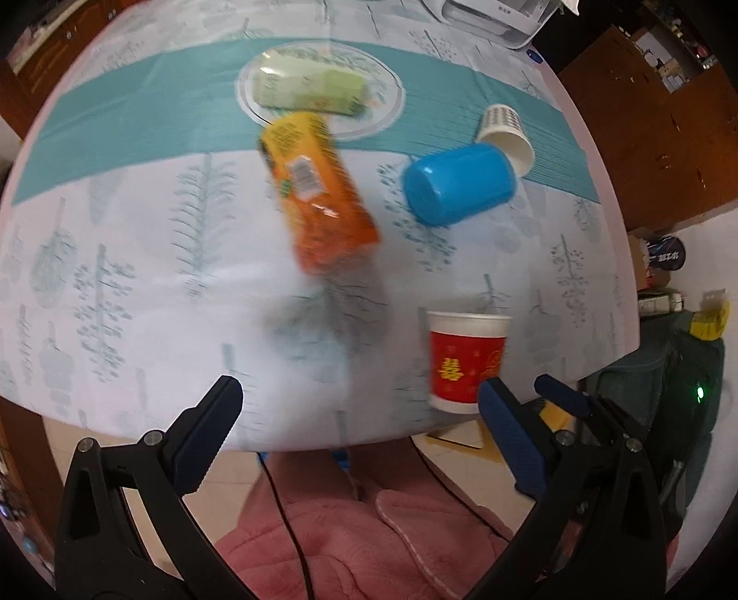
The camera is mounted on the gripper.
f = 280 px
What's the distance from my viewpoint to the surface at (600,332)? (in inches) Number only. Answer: 13.0
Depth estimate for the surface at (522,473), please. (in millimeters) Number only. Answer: 68
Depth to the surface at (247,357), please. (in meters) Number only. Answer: 0.218
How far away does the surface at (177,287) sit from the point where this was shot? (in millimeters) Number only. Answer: 211
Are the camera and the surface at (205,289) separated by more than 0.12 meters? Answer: yes
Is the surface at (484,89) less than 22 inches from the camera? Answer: yes
